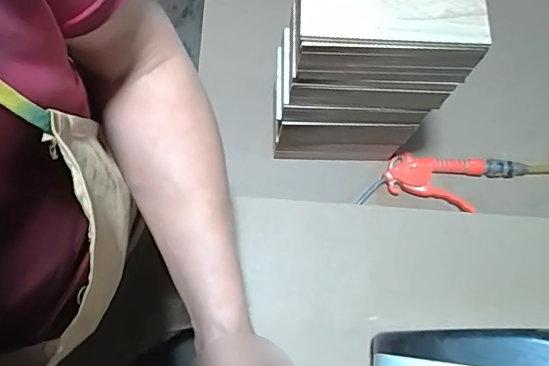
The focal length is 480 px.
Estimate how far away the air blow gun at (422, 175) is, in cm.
65.0
